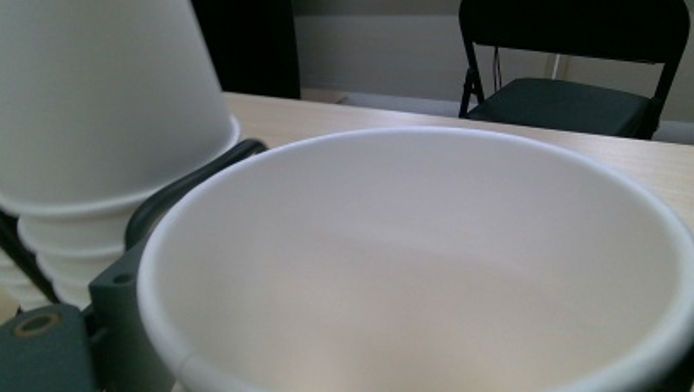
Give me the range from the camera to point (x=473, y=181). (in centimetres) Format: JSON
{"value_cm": 10.7}
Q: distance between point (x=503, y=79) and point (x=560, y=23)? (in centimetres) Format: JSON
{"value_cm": 62.1}
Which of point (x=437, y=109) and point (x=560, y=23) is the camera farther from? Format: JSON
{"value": "point (x=437, y=109)"}
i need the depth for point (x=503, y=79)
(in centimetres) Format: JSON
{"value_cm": 137.6}
